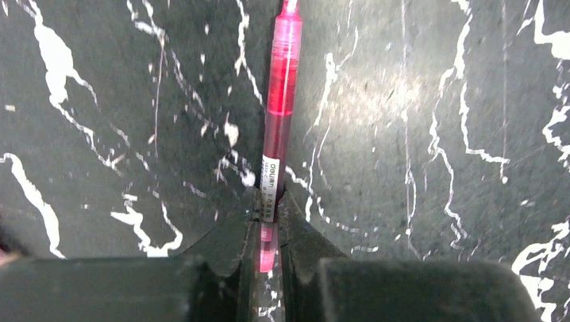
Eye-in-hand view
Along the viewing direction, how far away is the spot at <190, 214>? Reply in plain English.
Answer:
From the look of it, the spot at <190, 214> is 0.153 m from the camera.
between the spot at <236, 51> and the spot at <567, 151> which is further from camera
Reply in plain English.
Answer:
Comparing the spot at <567, 151> and the spot at <236, 51>, the more distant object is the spot at <567, 151>.
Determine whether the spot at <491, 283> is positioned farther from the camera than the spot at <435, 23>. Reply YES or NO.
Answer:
NO.
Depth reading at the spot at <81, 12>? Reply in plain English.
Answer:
The distance between the lens and the spot at <81, 12> is 0.114 m.
